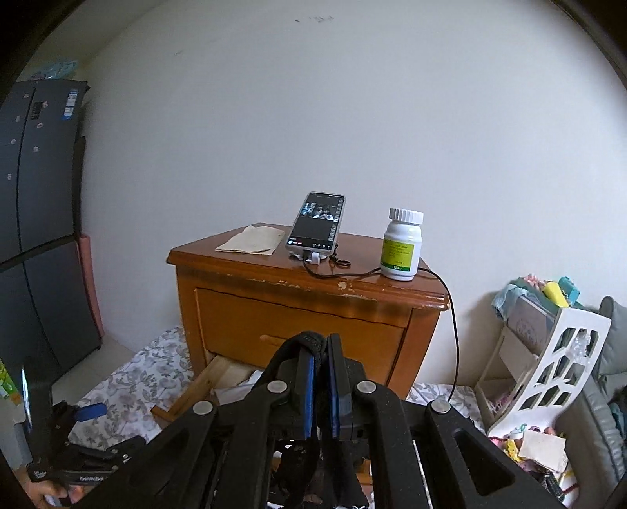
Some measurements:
point (357, 145) depth estimate = 0.615 metres.
point (486, 149) to point (229, 412) dist = 0.826 metres.
point (142, 309)/point (339, 139) closer to camera = Point (339, 139).
depth to point (336, 305) = 0.369 metres.
point (229, 412) z-depth = 0.067 metres.
viewer distance to point (486, 149) = 0.522 metres.
point (388, 399) camera depth = 0.069 metres.
